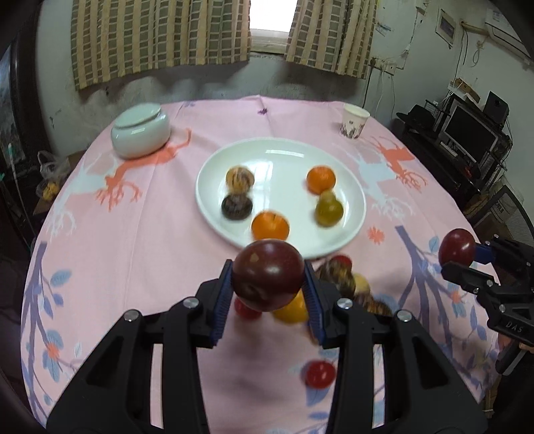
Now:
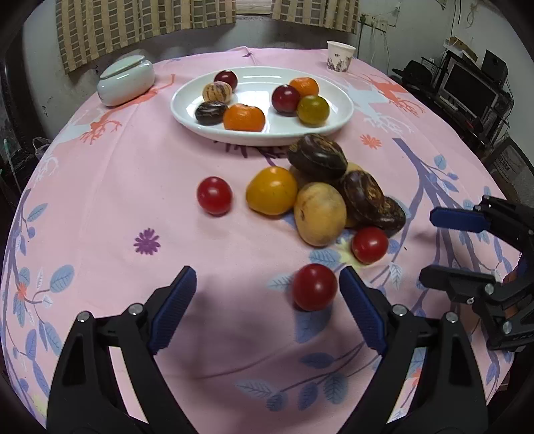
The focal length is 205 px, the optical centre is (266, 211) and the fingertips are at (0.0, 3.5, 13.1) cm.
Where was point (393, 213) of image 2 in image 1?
[383, 318]
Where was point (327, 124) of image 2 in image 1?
[341, 226]
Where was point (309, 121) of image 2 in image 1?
[324, 223]
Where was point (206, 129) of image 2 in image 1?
[232, 232]
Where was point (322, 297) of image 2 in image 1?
[326, 382]
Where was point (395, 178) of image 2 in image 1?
[391, 274]
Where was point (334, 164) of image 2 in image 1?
[346, 293]
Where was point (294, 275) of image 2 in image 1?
[307, 364]
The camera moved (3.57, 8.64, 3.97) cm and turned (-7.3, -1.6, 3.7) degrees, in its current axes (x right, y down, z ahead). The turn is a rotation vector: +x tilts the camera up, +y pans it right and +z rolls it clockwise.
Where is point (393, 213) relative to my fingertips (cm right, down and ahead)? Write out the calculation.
Same point in image 1: (383, 318)
Lens distortion: too large to triangulate
Depth by eye ≈ 15.1 cm
Right of the camera ≈ 10.7 cm
Down from the camera ≈ 0.1 cm
Offset = (right, down, depth) - fingertips = (10.7, 0.1, 15.1) - (0.0, 3.5, 13.1) = (10.7, -3.4, 2.0) cm
Would closing now pinch that exact spot? no
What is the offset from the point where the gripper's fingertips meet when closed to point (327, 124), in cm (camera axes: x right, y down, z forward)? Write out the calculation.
Same point in image 1: (341, 226)
Lens distortion: too large to triangulate
Depth by eye ≈ 24.3 cm
Right of the camera ≈ 8.0 cm
Down from the camera ≈ -11.5 cm
Offset = (right, down, depth) - fingertips = (8.0, -11.5, 24.3) - (0.0, 3.5, 13.1) = (8.0, -15.0, 11.2) cm
Would closing now pinch that exact spot? no
